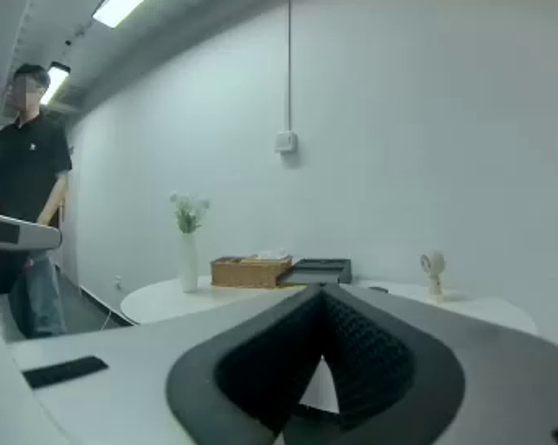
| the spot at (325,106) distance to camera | 99 cm |
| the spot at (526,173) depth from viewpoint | 58 cm |
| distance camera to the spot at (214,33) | 144 cm |
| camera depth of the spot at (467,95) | 67 cm |
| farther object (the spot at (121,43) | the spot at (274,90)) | the spot at (121,43) |
